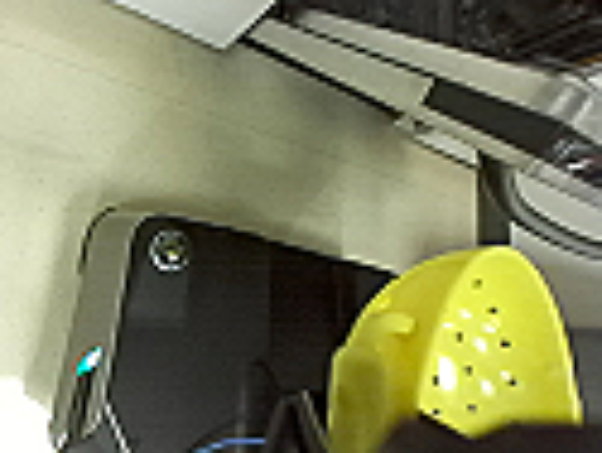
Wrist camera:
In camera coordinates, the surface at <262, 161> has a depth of 41.3 in.
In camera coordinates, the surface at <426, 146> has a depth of 58.4 in.
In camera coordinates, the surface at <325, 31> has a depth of 26.4 in.
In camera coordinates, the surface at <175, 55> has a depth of 37.0 in.
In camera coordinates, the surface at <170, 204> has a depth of 35.0 in.
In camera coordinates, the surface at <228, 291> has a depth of 24.3 in.
